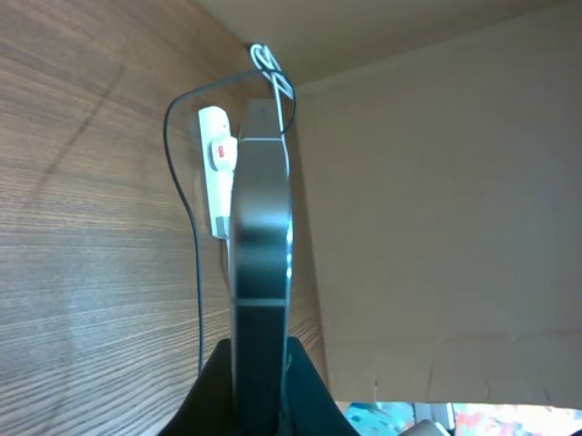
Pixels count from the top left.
Measure how much further back pixel <512, 22> is relative to pixel <114, 167>.
Options: 41.7 cm | 83.8 cm | 20.7 cm | 168.3 cm
41.7 cm
